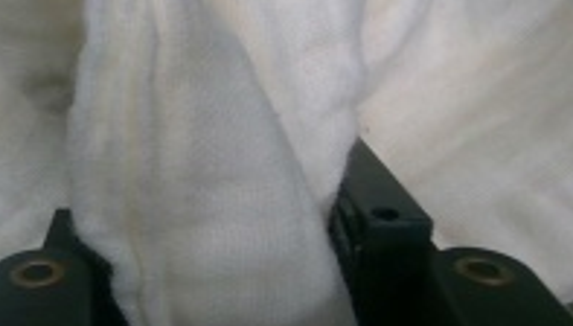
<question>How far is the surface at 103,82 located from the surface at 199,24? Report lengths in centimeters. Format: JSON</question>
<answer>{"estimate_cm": 1.4}</answer>
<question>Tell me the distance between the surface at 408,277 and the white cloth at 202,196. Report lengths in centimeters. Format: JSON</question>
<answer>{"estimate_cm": 2.8}</answer>
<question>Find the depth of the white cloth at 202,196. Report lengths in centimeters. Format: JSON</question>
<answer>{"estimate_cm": 7.6}</answer>
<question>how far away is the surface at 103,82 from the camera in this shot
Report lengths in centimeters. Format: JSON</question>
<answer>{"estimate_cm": 7.5}</answer>
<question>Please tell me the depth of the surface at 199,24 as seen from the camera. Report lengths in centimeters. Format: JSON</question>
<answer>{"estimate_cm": 7.8}</answer>
